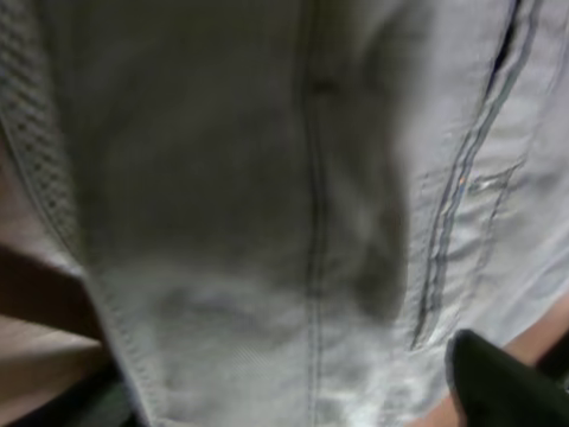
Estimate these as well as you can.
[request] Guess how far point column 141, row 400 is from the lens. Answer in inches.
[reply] 3 inches
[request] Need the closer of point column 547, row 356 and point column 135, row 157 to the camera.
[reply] point column 135, row 157
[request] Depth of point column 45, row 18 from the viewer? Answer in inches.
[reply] 2 inches
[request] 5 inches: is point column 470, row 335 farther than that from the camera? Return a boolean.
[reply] false
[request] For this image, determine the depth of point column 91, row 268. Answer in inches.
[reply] 3 inches
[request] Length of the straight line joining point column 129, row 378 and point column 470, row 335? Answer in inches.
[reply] 3 inches
